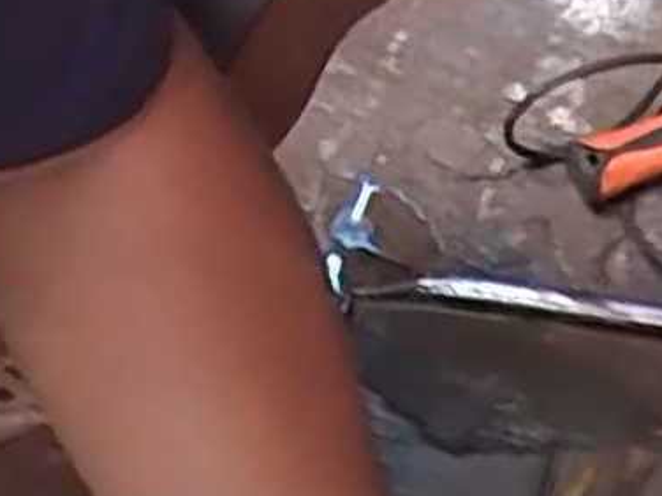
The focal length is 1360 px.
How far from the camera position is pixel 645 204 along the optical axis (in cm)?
86.7

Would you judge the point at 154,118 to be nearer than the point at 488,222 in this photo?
Yes

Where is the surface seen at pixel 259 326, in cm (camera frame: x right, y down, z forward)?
(-1.9, 2.1, 37.0)

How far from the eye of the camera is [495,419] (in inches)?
31.80

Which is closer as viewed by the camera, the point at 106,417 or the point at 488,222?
the point at 106,417

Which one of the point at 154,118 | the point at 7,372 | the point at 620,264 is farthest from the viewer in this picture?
the point at 620,264

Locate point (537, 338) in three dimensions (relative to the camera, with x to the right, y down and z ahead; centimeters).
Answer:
(12.7, 5.6, 84.3)

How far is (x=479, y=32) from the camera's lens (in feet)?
3.028

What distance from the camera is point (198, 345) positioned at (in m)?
0.370

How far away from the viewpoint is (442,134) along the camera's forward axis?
89.4 centimetres

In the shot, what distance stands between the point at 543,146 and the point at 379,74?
0.121 metres

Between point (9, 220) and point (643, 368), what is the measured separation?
21.25 inches

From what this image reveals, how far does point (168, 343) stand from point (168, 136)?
0.057 meters

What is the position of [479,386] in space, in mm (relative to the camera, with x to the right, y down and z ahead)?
(89, 83, 822)

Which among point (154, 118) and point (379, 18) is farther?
point (379, 18)

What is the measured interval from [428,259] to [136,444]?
495 mm

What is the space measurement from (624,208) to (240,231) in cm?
53.8

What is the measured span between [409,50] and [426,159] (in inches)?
3.20

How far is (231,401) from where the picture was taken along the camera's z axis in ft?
1.220

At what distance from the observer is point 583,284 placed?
0.843 meters

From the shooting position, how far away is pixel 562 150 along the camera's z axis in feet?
2.846

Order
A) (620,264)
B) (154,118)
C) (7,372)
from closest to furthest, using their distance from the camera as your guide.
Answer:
(154,118)
(7,372)
(620,264)

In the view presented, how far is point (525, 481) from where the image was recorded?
0.782 m
